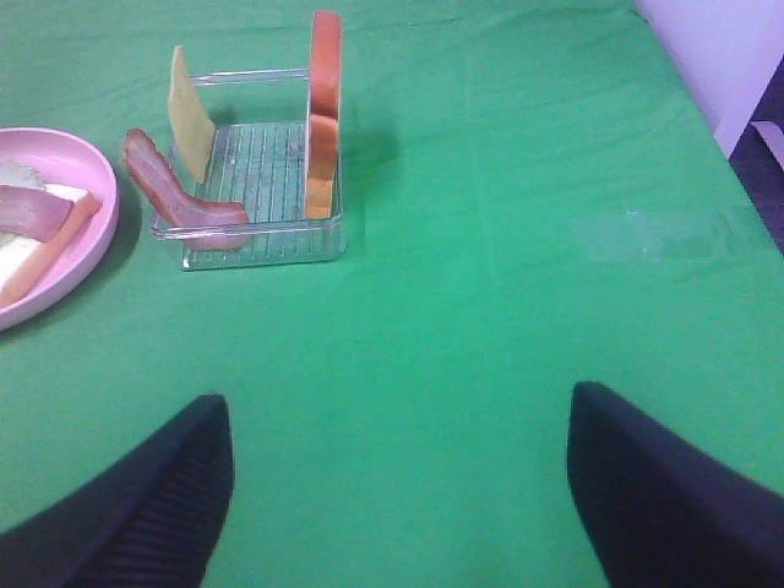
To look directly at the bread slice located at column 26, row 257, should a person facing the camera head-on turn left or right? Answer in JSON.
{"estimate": "right"}
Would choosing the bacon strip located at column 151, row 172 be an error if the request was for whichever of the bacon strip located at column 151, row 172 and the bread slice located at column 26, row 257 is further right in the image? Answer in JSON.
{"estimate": "no"}
